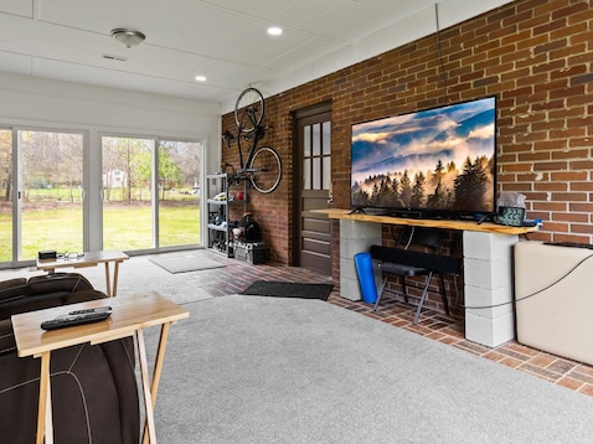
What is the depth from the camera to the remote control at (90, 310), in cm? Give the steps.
Edges: (68, 312), (112, 308)
Physical size parallel to the image plane: about 16.2 cm
Size in the image = sqrt((112 - 68)^2 + (312 - 308)^2) = 44 px
Focal length: about 390 px
Depth = focal length * physical size / size in the image = 390 * 16.2 / 44 = 143.6 cm
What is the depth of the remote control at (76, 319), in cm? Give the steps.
Edges: (40, 325), (112, 312)
Physical size parallel to the image plane: about 24.9 cm
Size in the image = sqrt((112 - 40)^2 + (325 - 312)^2) = 73 px
Depth = focal length * physical size / size in the image = 390 * 24.9 / 73 = 133.0 cm
